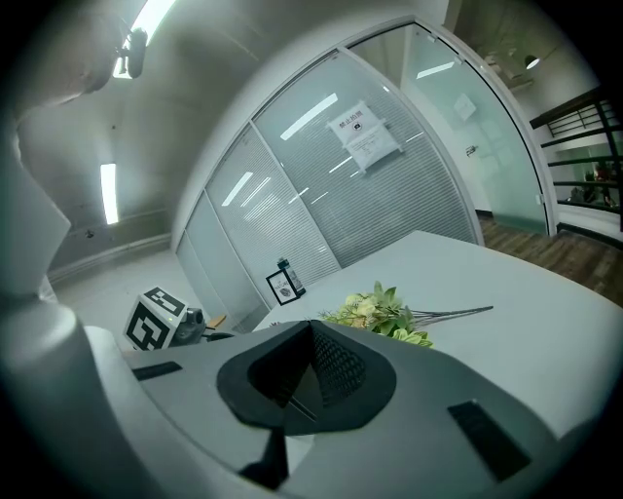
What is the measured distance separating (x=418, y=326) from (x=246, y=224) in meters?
1.67

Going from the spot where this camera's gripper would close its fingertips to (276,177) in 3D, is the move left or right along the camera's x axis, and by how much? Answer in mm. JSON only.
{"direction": "left", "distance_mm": 311}

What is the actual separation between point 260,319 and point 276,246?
47.73 inches

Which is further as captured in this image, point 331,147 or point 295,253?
point 295,253

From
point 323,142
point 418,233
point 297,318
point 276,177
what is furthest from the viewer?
point 276,177

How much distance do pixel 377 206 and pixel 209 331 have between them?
1.12 meters

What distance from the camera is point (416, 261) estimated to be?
463 mm

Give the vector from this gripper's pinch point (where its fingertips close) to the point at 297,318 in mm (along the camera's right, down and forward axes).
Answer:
(-55, 250, 491)

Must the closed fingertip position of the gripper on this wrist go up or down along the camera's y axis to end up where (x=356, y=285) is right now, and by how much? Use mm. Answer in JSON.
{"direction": "down", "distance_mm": 101}

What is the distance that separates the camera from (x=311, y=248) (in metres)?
1.30

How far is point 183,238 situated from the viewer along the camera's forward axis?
2.36 meters

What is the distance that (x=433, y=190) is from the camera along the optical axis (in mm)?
811

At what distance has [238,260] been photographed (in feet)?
5.75

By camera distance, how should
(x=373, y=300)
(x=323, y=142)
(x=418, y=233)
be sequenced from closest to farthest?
1. (x=373, y=300)
2. (x=418, y=233)
3. (x=323, y=142)

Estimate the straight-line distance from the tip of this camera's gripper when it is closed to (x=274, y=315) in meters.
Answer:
0.78

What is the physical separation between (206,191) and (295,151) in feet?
4.76

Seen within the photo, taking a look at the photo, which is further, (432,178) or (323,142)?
(323,142)

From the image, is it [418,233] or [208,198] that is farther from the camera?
[208,198]

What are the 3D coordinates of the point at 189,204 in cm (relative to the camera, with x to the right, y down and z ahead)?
(-203.4, -73.0, 197.7)

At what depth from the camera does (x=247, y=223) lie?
1.54 m

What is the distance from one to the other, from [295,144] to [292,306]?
49.22 inches

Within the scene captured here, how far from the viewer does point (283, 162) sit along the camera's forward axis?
118.7cm

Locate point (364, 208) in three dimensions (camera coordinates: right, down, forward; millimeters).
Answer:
(394, -298, 1040)

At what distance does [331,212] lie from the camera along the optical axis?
1.15 metres

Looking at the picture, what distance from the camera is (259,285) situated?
1.73m

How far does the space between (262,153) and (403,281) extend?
5.002 ft

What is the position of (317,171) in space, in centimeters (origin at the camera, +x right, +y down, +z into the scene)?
(4.9, -61.6, 109.7)
